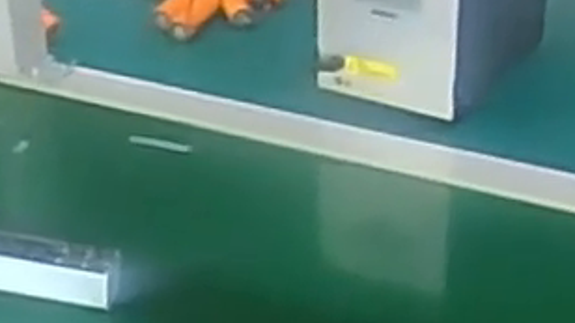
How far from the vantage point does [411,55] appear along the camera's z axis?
3.039 ft

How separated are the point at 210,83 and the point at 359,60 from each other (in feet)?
0.543

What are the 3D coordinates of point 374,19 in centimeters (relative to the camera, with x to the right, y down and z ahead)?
(6.6, -10.8, 93.4)

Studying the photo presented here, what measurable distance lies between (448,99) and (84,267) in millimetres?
315

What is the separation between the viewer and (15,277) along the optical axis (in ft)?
2.520

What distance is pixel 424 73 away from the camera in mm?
924

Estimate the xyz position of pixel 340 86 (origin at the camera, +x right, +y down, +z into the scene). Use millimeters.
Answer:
(42, -59, 977)

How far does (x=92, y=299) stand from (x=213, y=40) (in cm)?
40.5

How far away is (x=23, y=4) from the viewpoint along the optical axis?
102.0 centimetres

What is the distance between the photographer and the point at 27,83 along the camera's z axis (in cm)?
104.1

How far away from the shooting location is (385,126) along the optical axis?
40.15 inches

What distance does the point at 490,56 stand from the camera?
992 millimetres

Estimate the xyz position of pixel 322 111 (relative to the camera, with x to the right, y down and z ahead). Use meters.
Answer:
(0.029, -0.042, 1.032)

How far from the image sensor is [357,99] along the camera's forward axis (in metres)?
1.019

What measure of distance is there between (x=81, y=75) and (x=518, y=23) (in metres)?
0.369

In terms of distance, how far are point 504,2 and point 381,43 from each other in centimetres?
11.4

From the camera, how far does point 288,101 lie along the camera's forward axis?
3.439ft

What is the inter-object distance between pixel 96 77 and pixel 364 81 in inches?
9.19
